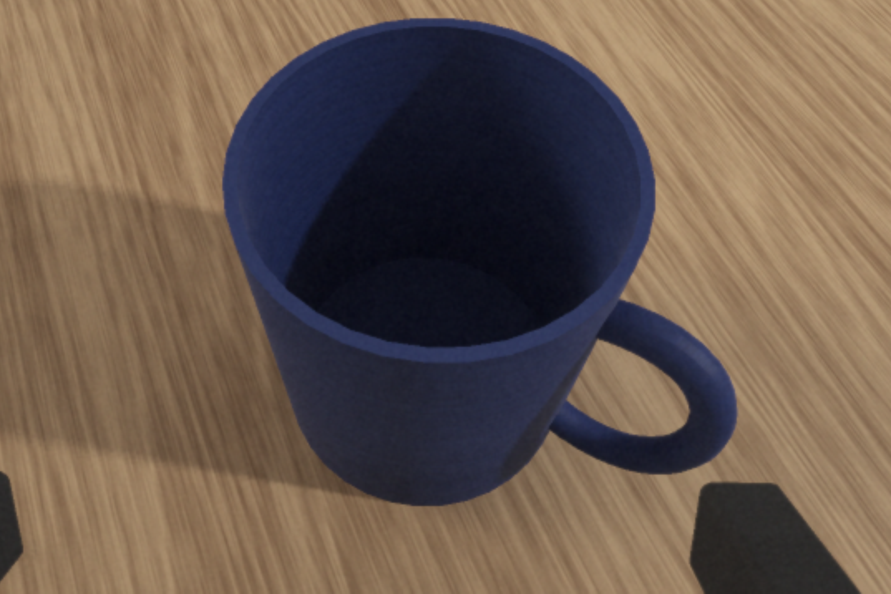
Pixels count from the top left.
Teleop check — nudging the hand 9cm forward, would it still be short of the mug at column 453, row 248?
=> Yep.
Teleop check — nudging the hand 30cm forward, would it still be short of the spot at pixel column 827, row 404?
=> Nope.
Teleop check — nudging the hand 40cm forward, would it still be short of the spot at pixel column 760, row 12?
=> Nope.
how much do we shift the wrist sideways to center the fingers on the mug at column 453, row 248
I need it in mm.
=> Lining my fingers up with the mug at column 453, row 248 takes a sideways move of 19mm right.
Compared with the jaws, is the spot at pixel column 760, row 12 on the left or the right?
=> To grasp the spot at pixel column 760, row 12, the jaws have to slide right.
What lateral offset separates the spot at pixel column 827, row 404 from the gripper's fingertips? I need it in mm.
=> The lateral offset of the spot at pixel column 827, row 404 from the gripper fingertips is 141mm right.
